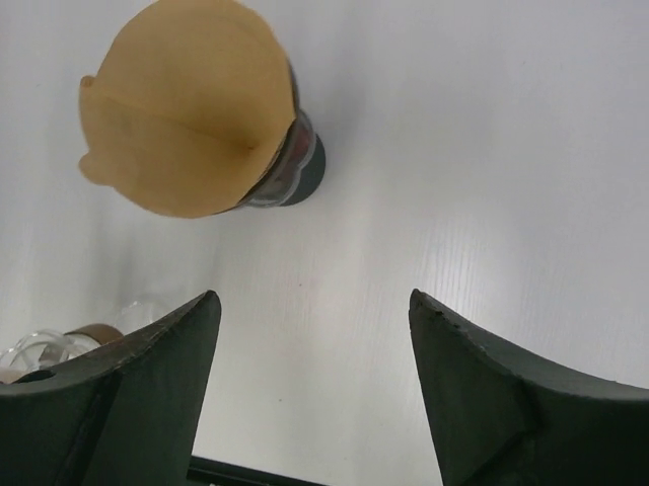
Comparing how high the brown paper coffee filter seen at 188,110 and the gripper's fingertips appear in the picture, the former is higher.
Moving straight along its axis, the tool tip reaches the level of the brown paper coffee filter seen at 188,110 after 12.5 centimeters.
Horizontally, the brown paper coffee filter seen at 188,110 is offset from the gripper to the left.
